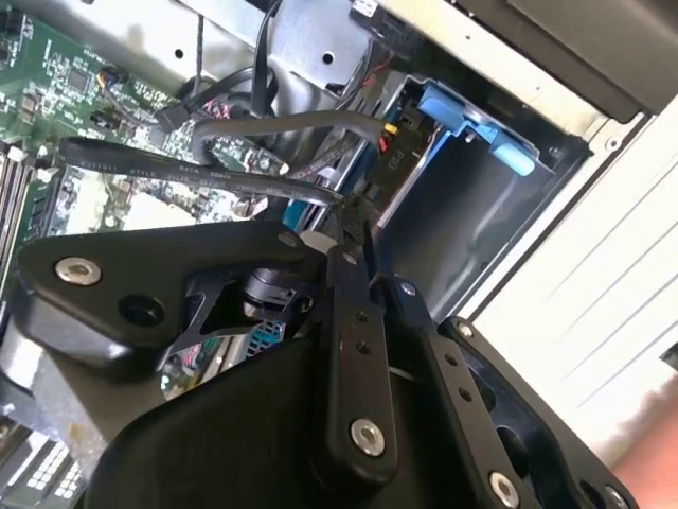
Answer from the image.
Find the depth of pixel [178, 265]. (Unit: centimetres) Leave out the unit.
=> 8.3
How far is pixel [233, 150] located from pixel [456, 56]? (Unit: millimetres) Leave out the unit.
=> 194
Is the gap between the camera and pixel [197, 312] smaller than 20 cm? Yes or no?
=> Yes.
